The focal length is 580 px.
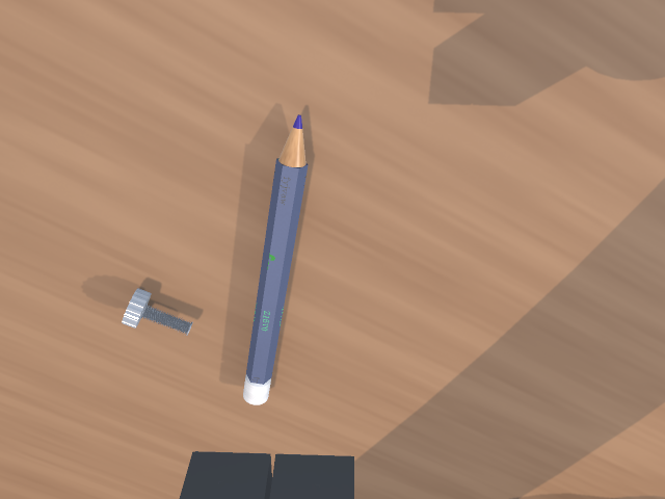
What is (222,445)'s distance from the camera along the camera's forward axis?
27.0cm

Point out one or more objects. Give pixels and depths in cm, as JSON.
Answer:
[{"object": "pencil", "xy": [275, 264], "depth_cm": 20.7}, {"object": "bolt", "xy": [142, 311], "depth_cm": 22.1}]

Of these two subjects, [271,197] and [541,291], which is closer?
[271,197]

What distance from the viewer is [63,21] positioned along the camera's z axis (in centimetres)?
17.8

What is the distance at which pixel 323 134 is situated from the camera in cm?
19.3

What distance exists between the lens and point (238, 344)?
0.785 ft

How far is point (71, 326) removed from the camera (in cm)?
23.8

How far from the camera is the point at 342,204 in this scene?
0.674 feet

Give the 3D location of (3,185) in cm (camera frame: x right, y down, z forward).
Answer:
(-11.6, -2.3, 20.7)

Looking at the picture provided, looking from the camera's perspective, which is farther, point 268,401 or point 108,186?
point 268,401

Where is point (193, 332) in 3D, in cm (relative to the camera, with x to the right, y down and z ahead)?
(-5.6, 3.4, 23.7)

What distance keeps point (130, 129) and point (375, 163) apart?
83 millimetres

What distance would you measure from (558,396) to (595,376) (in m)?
0.017

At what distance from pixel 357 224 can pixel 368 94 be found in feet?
0.153

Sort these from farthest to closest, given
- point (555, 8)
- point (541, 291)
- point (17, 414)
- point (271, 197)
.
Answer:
1. point (17, 414)
2. point (541, 291)
3. point (271, 197)
4. point (555, 8)

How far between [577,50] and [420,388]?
143 mm

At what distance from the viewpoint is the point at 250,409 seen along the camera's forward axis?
10.14 inches

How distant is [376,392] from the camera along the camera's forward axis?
0.250m
